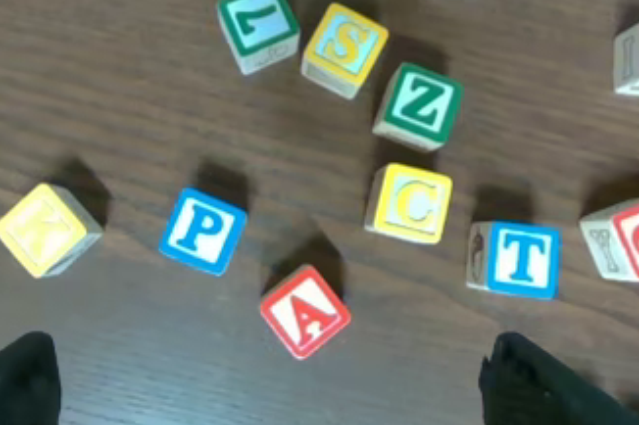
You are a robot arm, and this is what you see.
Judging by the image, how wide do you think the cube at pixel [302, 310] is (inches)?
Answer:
1.2 inches.
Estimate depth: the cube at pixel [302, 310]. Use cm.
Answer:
27.2 centimetres.
